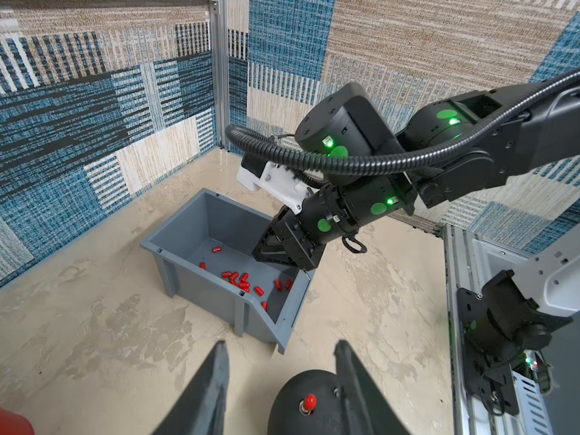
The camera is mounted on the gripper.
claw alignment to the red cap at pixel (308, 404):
24 millimetres to the right / 177 millimetres down
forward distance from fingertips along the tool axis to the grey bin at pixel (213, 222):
379 millimetres
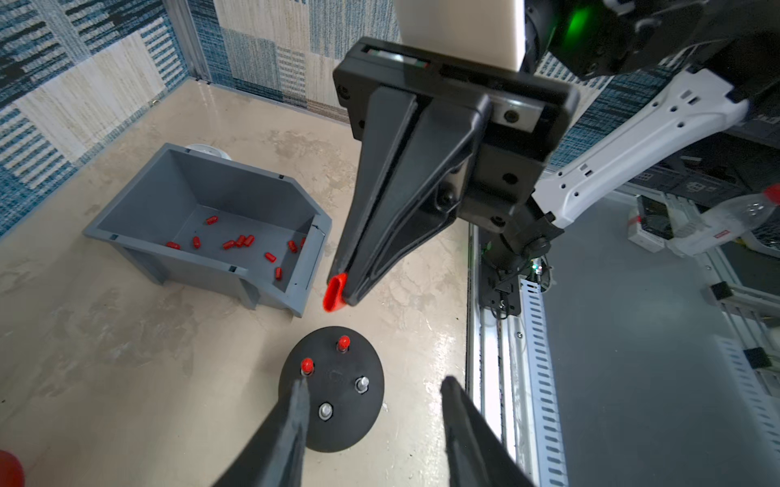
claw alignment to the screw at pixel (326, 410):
49 millimetres to the left / 172 millimetres down
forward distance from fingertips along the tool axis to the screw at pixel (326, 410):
103 millimetres
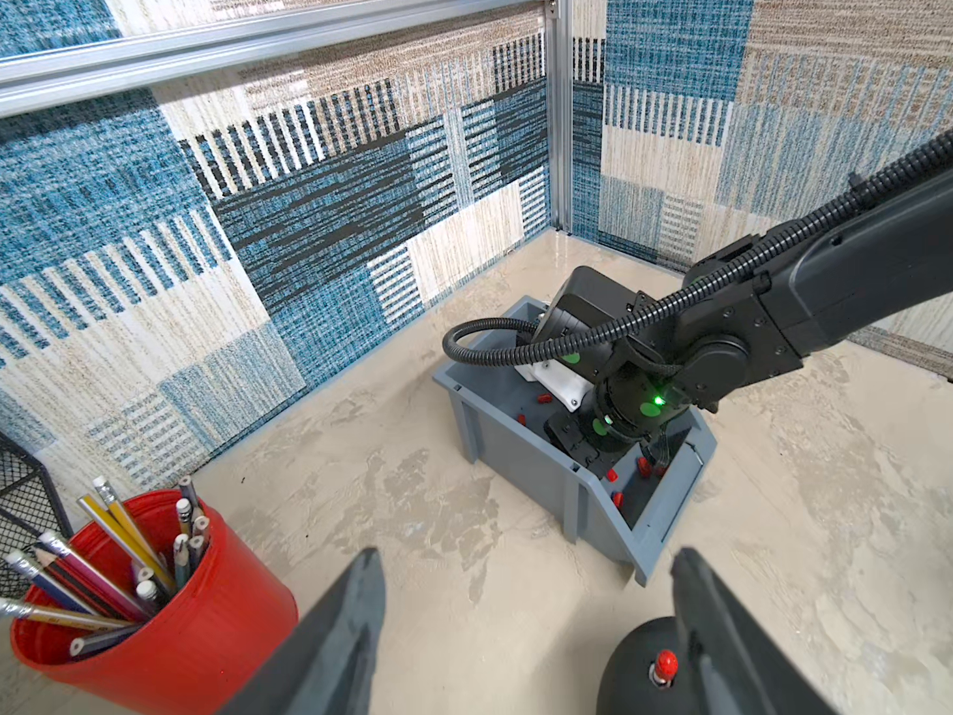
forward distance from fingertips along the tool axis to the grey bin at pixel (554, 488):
236 millimetres
